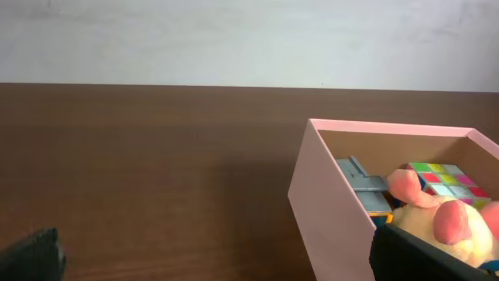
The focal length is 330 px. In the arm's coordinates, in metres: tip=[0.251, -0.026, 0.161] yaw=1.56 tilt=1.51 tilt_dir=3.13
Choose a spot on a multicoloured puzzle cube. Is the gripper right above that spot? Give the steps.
Multicoloured puzzle cube: at (444, 181)
Going straight down, the gripper lands: below the picture
Error right in the picture ≈ 0.244 m
Error up in the picture ≈ 0.198 m
Picture right, in the arm's axes = (cos(yaw), sin(yaw)) = (cos(1.56), sin(1.56)) = (0.011, 1.000)
Picture up, in the arm's axes = (-sin(yaw), cos(yaw)) = (-1.000, 0.011)
Move = error right * picture right + error up * picture up = 0.244 * (0.011, 1.000) + 0.198 * (-1.000, 0.011) = (-0.195, 0.246) m
Target = tip + move = (0.251, -0.026) + (-0.195, 0.246) = (0.056, 0.220) m
Length of the move = sqrt((-0.195)^2 + 0.246^2) = 0.314 m
Lined up (within 0.02 m)? 0.314 >= 0.02, so no
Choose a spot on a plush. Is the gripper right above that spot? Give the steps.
Plush: at (462, 230)
Going straight down, the gripper lands: below the picture
Error right in the picture ≈ 0.178 m
Error up in the picture ≈ 0.095 m
Picture right, in the arm's axes = (cos(yaw), sin(yaw)) = (cos(1.56), sin(1.56)) = (0.011, 1.000)
Picture up, in the arm's axes = (-sin(yaw), cos(yaw)) = (-1.000, 0.011)
Move = error right * picture right + error up * picture up = 0.178 * (0.011, 1.000) + 0.095 * (-1.000, 0.011) = (-0.093, 0.179) m
Target = tip + move = (0.251, -0.026) + (-0.093, 0.179) = (0.158, 0.153) m
Length of the move = sqrt((-0.093)^2 + 0.179^2) = 0.202 m
Lined up (within 0.02 m)? 0.202 >= 0.02, so no
